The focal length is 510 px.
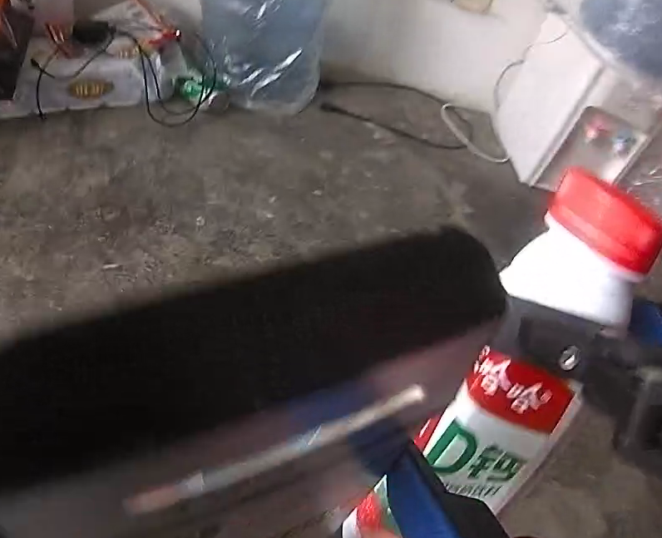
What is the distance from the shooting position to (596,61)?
879 millimetres

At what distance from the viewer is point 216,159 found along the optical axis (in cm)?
89.3

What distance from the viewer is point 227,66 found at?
3.107 ft

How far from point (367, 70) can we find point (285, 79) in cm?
30.7

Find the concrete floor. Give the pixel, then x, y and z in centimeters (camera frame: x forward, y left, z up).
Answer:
(28,259), at (66.9, 44.7, 2.2)

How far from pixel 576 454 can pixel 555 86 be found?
2.469 ft

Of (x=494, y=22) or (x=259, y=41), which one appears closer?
(x=259, y=41)

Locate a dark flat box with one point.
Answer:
(195, 401)

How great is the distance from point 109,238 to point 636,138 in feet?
3.680

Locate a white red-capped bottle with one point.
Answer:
[526, 391]

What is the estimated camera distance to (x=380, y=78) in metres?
1.226

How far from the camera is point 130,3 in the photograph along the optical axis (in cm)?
96.0

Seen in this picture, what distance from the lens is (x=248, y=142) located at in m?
0.941

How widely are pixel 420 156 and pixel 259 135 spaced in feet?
1.125

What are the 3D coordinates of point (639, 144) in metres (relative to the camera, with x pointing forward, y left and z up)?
(1.014, -0.730, 0.301)

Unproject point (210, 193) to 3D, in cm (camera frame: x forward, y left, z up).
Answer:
(84.0, 19.9, 13.0)

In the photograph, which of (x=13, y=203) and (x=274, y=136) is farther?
(x=274, y=136)

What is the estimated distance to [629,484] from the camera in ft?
2.435

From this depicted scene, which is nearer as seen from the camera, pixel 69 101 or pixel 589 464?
pixel 589 464

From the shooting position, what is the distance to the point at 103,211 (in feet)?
2.486
